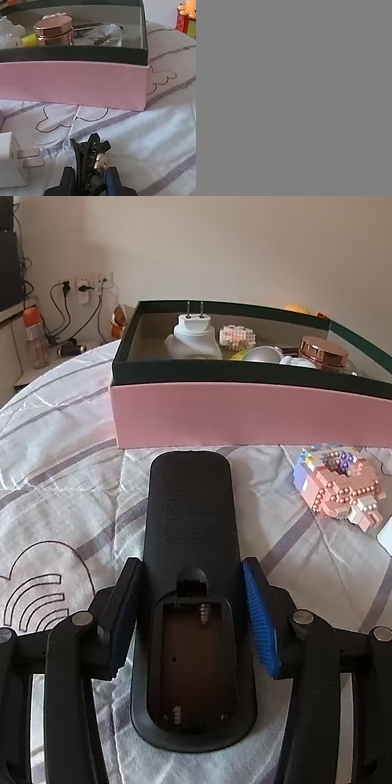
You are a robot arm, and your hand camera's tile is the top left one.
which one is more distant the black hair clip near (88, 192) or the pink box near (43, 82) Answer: pink box
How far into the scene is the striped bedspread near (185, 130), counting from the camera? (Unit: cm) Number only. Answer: 14.3
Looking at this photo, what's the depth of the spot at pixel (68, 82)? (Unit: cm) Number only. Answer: 16.0
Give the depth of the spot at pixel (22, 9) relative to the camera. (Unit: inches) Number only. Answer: 13.5
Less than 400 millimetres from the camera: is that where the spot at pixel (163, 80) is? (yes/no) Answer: Yes
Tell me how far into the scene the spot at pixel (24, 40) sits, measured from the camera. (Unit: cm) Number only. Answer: 25.5
